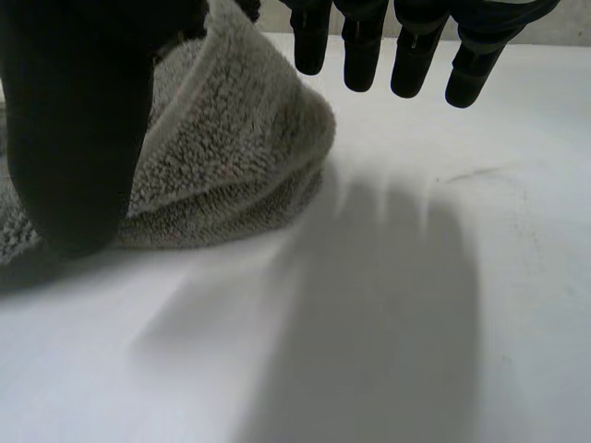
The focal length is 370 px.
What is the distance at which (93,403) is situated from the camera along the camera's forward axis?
0.424 ft

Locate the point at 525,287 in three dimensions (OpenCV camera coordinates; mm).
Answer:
(102, 30, 158)

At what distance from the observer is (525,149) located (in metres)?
0.264

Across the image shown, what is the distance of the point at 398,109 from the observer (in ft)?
1.086

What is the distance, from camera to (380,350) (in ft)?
0.457

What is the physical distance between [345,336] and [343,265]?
0.125ft

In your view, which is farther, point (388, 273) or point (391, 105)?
point (391, 105)

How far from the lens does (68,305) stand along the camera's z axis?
0.532ft

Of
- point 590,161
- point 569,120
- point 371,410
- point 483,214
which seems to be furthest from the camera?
point 569,120

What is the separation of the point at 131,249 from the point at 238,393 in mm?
97

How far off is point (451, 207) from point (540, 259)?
0.052 m

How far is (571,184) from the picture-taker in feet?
0.736

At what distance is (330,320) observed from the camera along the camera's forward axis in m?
0.150

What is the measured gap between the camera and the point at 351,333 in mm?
145

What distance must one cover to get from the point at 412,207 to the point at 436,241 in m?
0.031

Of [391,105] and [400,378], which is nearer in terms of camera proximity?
[400,378]

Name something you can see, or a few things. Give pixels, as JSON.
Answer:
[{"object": "towel", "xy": [235, 137]}]

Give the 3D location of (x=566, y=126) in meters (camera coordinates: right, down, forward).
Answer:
(0.224, -0.075, 0.295)
